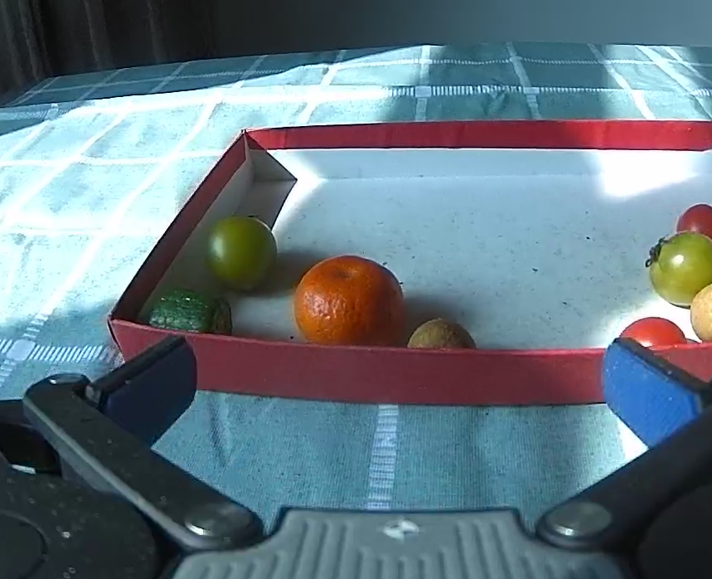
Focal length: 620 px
Roughly how far is the spot at pixel [292, 541] from the spot at pixel [292, 255] in the actual scene in metres? roughly 0.258m
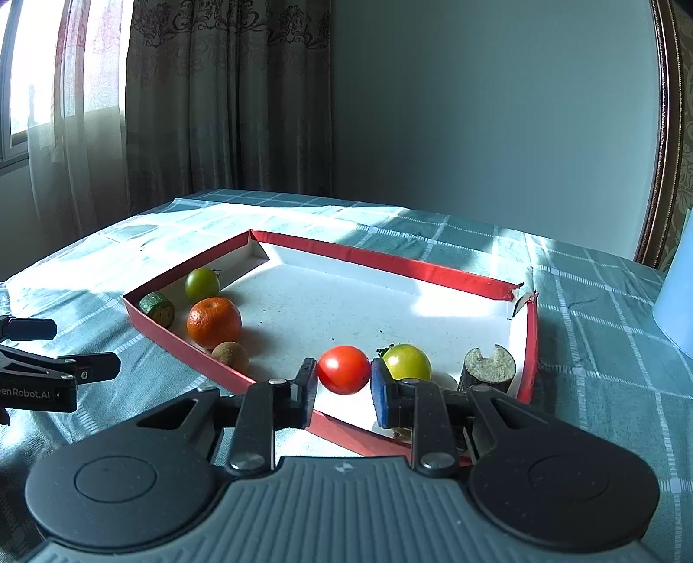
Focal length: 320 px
Roughly how far is the spot at pixel [328, 195] from the spot at pixel [479, 370] in the actual scene in metres? roughly 1.312m
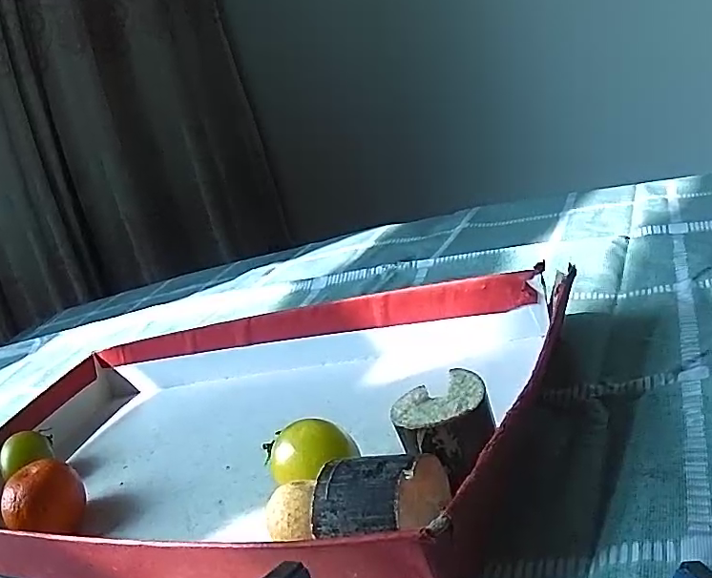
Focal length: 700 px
Roughly how far is the spot at pixel [206, 360] from the spot at pixel [664, 382] in the actual scene in metres? roughly 0.274m
